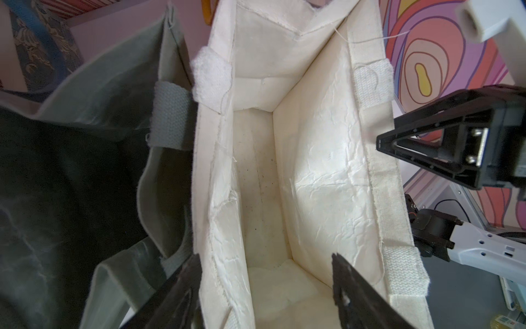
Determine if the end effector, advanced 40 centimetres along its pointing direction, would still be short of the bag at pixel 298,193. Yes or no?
No

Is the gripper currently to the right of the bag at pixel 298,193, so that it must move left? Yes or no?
No

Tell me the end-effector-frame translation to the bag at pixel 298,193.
Right by 5.5 centimetres, down by 8.6 centimetres, forward by 17.7 centimetres

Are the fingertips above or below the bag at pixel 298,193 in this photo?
Below

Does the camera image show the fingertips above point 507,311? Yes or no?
Yes

